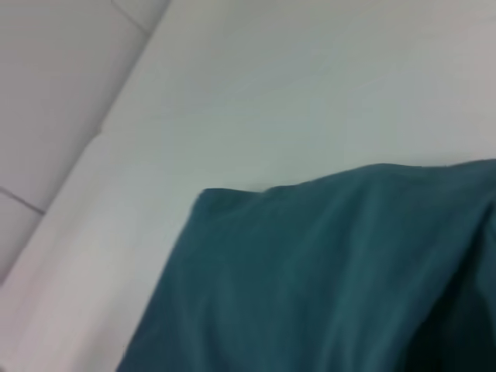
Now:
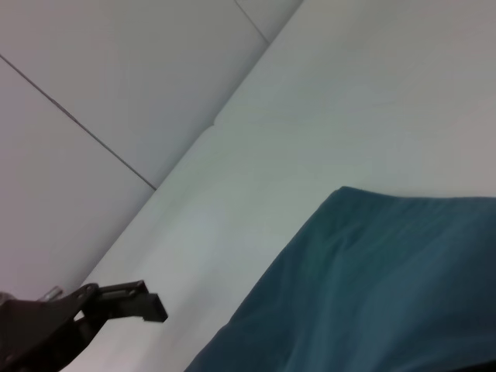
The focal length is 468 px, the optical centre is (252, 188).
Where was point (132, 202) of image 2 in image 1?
[18, 234]
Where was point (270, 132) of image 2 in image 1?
[162, 130]
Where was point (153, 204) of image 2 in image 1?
[43, 232]
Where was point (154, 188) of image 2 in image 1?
[42, 213]
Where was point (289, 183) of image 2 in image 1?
[189, 184]
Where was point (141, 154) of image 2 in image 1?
[19, 177]
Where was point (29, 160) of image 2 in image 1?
out of view
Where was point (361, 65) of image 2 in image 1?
[249, 43]
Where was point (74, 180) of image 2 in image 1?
out of view
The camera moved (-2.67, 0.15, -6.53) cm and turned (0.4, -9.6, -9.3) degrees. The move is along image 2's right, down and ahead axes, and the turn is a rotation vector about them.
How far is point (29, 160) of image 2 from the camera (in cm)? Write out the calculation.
Same point in image 1: out of view, so can't triangulate
Depth by eye ≈ 75.4 cm
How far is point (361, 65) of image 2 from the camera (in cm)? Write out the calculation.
Same point in image 1: (249, 43)
Lens distortion: small
With the camera's turn undone = (249, 43) rotated by (-0.4, 9.6, 9.3) degrees = (351, 52)
Parallax in y = 52 − 65 = -13 px
Pixels from centre = 52 − 188 = -136 px
Depth = (focal length × move down − pixels from centre × move ahead) ÷ parallax = (468 × 0.15 − (-136) × (-6.53)) ÷ (-13) = (70.2 − 888.08) ÷ (-13) = -817.88 ÷ (-13) = 62.9 cm
